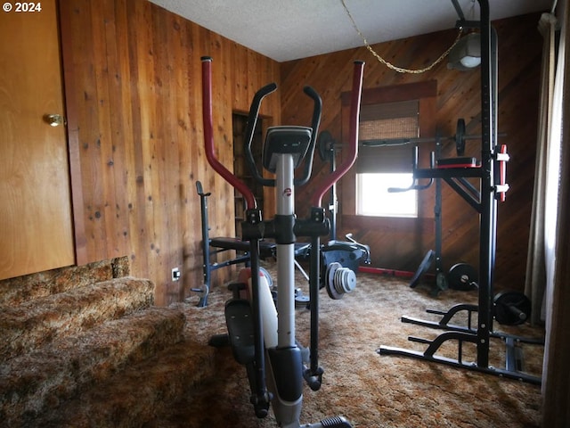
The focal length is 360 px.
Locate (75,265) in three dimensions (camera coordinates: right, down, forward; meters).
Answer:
(-1.47, 0.36, 2.55)

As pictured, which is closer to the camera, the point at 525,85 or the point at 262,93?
the point at 262,93

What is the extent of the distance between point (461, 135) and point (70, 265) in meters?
3.55

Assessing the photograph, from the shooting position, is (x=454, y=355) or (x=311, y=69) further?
(x=311, y=69)

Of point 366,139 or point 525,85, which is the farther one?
point 366,139

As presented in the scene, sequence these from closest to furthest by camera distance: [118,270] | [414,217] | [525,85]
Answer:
1. [118,270]
2. [525,85]
3. [414,217]

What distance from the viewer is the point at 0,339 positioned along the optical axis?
1.71 m

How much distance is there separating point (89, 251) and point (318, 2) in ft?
9.35

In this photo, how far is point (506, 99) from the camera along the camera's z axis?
3727 mm

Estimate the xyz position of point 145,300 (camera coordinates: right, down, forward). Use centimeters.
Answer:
(-96, 60, 250)

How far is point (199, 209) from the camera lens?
372cm

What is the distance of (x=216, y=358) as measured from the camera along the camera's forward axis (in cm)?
235

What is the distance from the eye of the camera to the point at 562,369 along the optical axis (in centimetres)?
144

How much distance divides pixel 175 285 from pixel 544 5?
436 centimetres

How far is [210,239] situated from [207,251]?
17 centimetres

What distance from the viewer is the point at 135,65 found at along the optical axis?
9.95 feet

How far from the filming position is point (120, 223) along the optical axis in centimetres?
292

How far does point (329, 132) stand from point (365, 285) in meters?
2.01

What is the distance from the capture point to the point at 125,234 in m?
2.96

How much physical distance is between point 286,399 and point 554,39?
10.7ft

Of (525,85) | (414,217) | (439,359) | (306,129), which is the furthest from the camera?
(414,217)

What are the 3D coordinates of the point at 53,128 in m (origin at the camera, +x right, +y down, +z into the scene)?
(-1.51, -0.56, 2.38)

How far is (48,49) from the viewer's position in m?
2.36
